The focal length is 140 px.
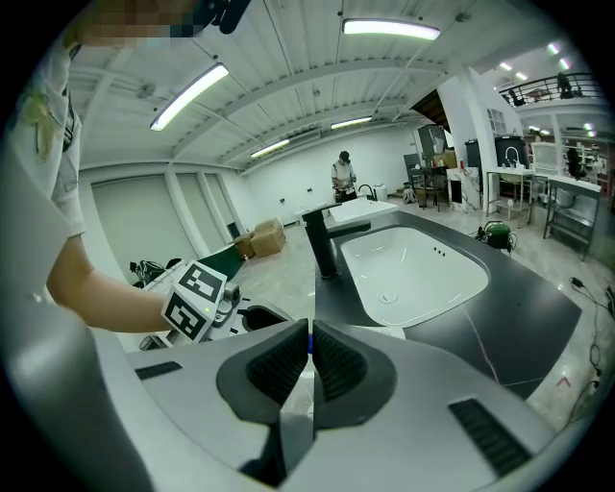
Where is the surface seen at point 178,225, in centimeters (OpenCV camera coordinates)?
(-289.1, -49.9, 253.6)

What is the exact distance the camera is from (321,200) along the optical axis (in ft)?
16.007

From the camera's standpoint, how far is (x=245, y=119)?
227.9 cm

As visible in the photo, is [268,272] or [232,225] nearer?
[268,272]

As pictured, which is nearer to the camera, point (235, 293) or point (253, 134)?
point (235, 293)

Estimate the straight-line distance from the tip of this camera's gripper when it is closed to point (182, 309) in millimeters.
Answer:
134

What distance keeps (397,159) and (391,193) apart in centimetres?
121.8

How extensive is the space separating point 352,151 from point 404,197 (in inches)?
90.41

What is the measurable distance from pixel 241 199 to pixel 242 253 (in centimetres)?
214.4

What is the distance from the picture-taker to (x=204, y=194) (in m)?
3.247

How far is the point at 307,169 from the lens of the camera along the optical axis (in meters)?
4.546

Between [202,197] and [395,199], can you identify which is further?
[395,199]

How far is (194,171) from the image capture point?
291.0 cm

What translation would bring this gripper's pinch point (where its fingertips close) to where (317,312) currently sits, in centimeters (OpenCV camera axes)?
(2.2, 7.9, 17.6)

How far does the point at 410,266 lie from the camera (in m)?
0.412

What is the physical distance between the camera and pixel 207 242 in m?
3.181

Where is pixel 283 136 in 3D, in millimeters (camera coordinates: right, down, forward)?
(-758, -3216, 3587)

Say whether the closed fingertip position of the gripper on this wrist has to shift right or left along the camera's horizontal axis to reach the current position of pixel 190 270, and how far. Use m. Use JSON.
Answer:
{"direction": "left", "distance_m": 0.143}

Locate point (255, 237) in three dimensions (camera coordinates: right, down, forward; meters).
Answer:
(-1.309, -0.244, 3.341)

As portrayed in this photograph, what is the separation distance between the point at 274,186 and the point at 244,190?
108.5 centimetres

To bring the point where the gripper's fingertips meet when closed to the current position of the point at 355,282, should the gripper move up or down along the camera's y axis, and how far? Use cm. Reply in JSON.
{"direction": "down", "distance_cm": 3.0}

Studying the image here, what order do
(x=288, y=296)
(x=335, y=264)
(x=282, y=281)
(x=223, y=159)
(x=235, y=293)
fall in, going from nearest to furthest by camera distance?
(x=235, y=293) < (x=335, y=264) < (x=288, y=296) < (x=282, y=281) < (x=223, y=159)

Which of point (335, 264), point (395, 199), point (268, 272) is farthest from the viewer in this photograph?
point (395, 199)

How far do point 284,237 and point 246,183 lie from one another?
2.847m

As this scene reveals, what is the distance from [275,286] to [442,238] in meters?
2.093

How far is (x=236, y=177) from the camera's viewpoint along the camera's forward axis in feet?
14.541

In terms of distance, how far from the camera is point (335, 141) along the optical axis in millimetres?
4156
